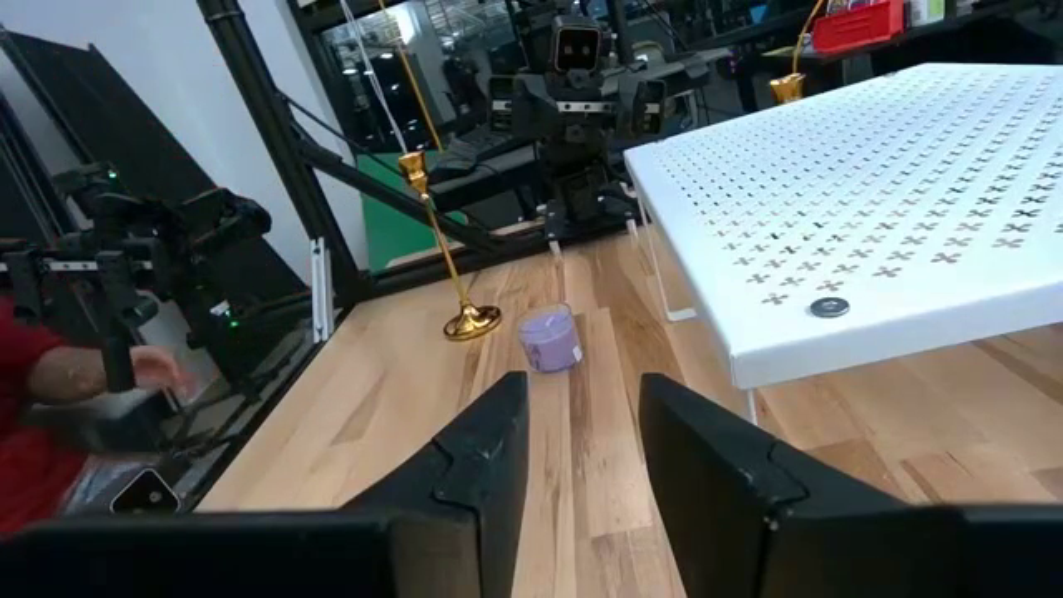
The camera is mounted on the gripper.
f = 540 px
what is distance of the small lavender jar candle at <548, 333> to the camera I'd estimate 45.5 cm.
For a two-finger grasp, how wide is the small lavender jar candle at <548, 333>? Best guess: 4.7 cm.
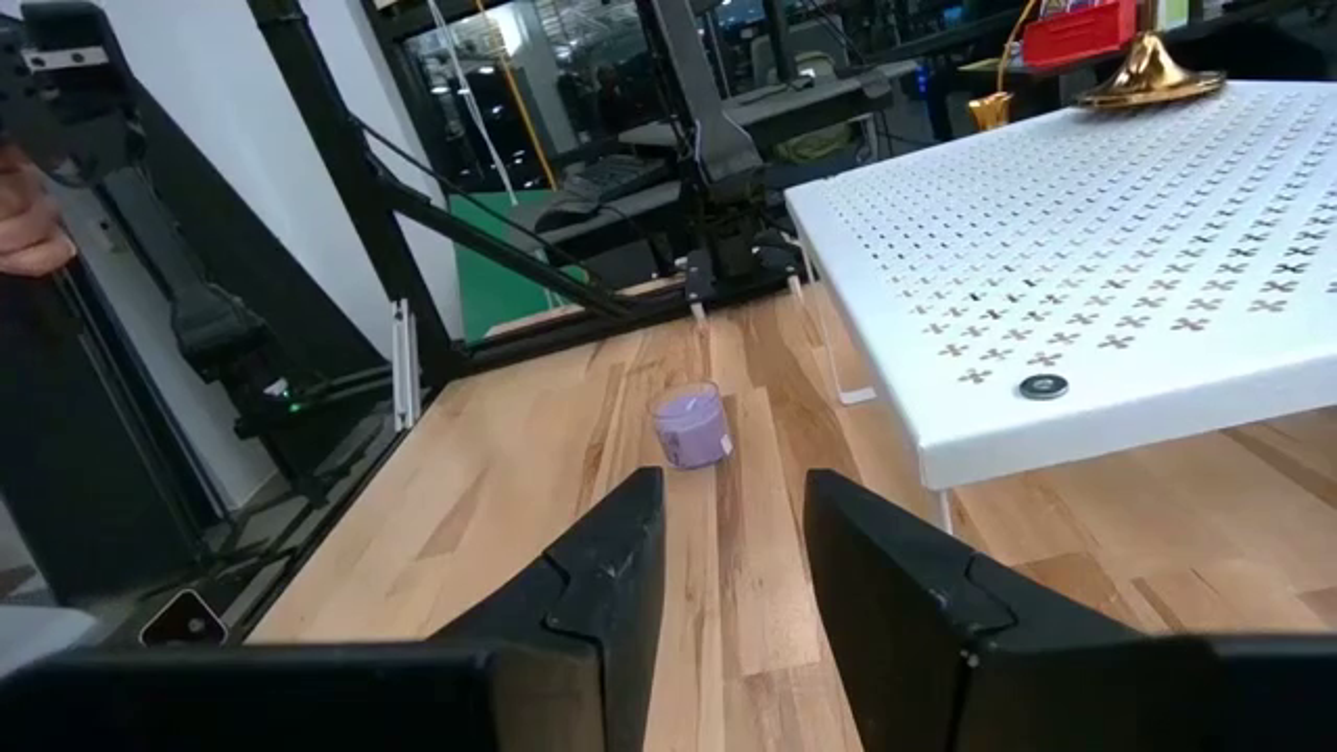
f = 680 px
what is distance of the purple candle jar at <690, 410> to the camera I'd estimate 45.9 cm.
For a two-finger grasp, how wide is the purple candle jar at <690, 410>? Best guess: 4.8 cm.
